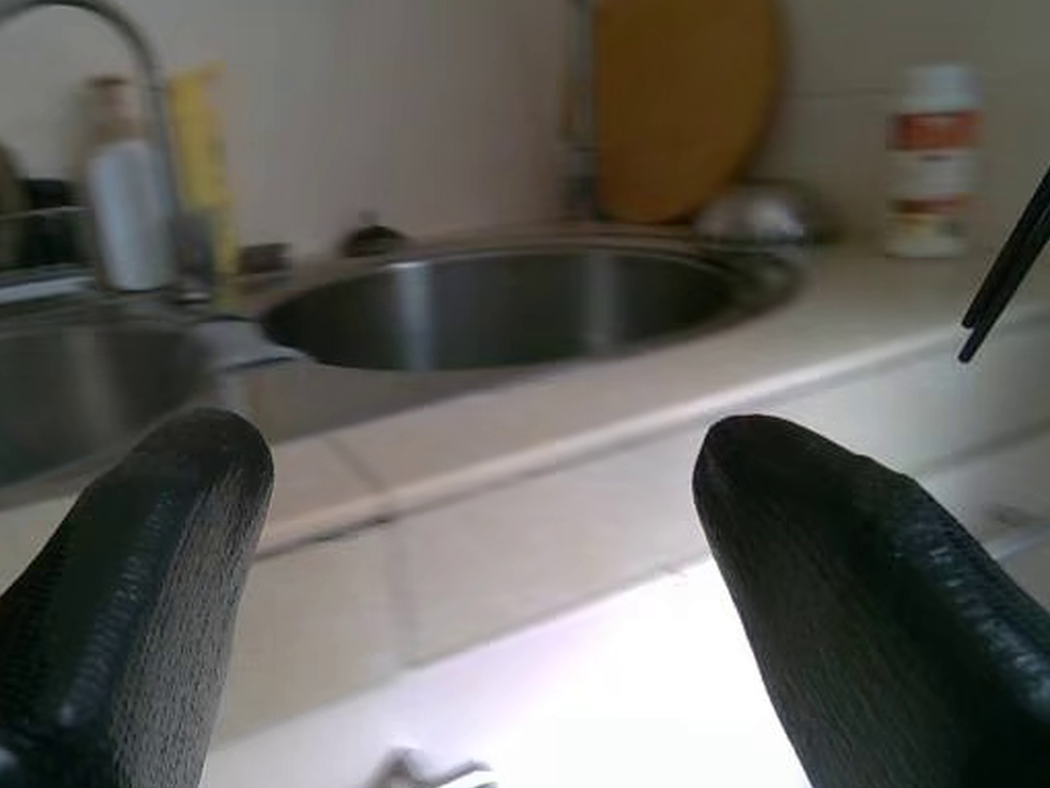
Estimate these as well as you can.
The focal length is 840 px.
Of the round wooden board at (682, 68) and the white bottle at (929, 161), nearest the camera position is the white bottle.
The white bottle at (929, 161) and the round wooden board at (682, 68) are 27.3 cm apart.
